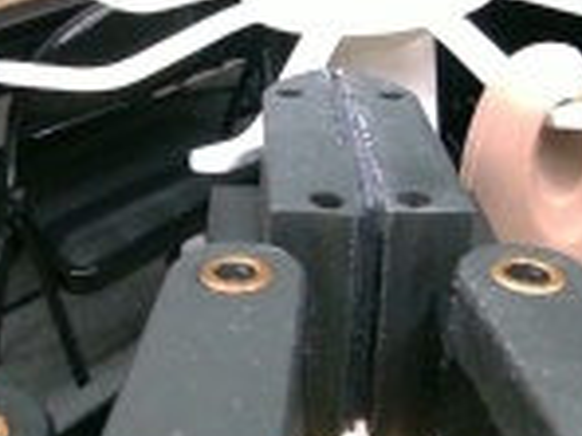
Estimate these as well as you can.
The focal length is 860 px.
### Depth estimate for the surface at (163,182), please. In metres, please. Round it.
approximately 1.29 m

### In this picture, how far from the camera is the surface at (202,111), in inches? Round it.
approximately 58 in

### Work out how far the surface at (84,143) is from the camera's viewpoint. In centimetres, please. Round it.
approximately 140 cm

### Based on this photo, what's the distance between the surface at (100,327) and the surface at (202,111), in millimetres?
approximately 514 mm

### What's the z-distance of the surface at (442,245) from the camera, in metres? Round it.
approximately 0.09 m

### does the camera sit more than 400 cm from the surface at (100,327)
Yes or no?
no

